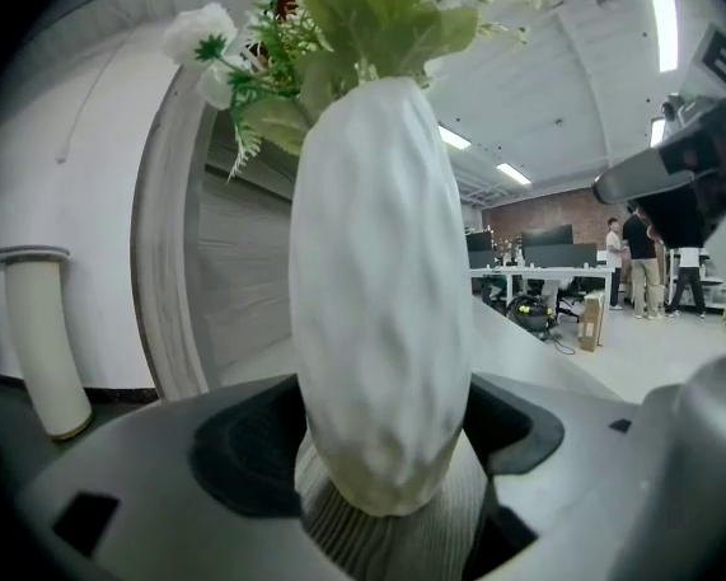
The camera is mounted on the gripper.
Prompt: I want to know how far point (225,234) is from the camera.
Response: 0.25 metres

Prompt: From where this photo was taken, how far away is point (276,230)?
Response: 0.35 metres

Prompt: Is point (549,198) nearer the camera than point (551,305), or is it the reverse?
Response: point (551,305)

Prompt: How far back is point (523,210) relative to point (491,294), as seen by the camera?
Response: 1.08 metres

Prompt: Depth estimate for point (252,355), please.
Response: 0.29 metres

Prompt: distance point (523,210) and point (491,294)
Response: 3.17 metres

